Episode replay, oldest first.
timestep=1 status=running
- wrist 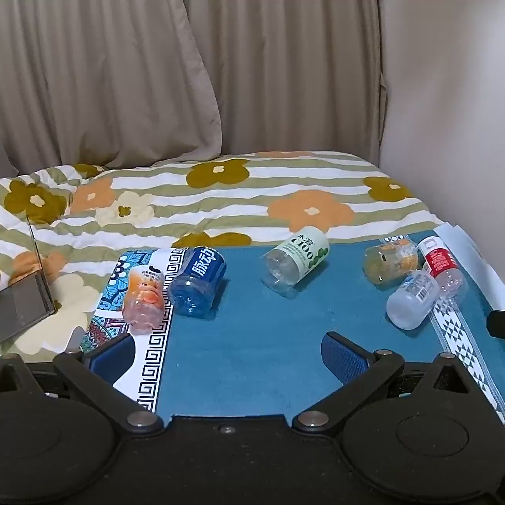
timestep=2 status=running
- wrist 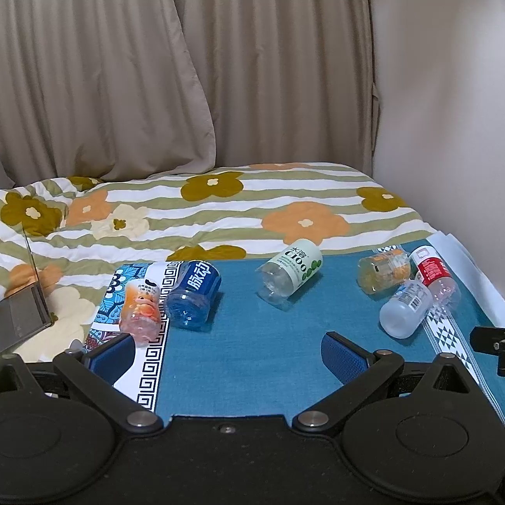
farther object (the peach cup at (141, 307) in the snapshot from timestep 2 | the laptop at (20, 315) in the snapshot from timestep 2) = the laptop
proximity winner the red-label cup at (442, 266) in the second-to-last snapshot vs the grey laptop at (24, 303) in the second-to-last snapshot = the red-label cup
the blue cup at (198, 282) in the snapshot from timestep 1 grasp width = 0.06m
